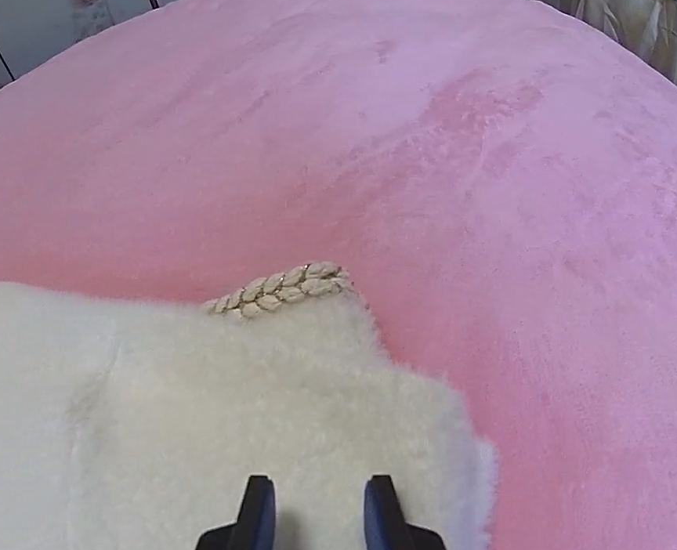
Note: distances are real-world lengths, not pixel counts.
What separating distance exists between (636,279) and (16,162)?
66.6cm

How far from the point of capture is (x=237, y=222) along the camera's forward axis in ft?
0.93

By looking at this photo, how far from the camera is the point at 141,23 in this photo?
3.100 ft

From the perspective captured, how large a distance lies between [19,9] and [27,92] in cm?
109.6

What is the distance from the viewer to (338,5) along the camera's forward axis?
0.61 metres

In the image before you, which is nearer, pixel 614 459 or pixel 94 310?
pixel 614 459

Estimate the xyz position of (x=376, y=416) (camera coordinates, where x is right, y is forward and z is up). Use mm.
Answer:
(11, 133, -40)

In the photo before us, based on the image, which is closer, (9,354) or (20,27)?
(9,354)

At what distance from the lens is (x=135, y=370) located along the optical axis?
16.5cm

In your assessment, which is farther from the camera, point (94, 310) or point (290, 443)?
point (94, 310)

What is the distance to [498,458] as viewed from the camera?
155 mm

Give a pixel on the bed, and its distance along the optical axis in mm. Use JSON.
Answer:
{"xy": [552, 216], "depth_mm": 233}

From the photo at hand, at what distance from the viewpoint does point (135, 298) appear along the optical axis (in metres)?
0.26

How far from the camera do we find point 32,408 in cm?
15.3

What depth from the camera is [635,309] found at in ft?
0.61

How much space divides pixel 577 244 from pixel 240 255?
6.92 inches

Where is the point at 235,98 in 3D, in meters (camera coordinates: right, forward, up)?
(-0.093, 0.423, 0.169)

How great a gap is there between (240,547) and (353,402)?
64mm
